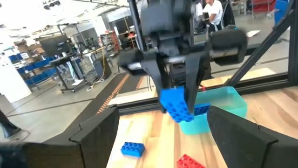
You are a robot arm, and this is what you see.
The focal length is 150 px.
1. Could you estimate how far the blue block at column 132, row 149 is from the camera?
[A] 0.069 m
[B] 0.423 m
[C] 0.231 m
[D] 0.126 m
B
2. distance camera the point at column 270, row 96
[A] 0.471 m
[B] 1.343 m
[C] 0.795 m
A
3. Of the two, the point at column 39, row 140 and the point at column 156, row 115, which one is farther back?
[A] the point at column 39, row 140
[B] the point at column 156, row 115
A
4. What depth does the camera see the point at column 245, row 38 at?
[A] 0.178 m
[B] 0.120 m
A
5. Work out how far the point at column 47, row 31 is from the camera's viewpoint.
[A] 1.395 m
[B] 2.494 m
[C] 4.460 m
C
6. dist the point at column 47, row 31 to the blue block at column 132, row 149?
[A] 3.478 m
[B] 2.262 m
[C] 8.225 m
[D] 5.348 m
D
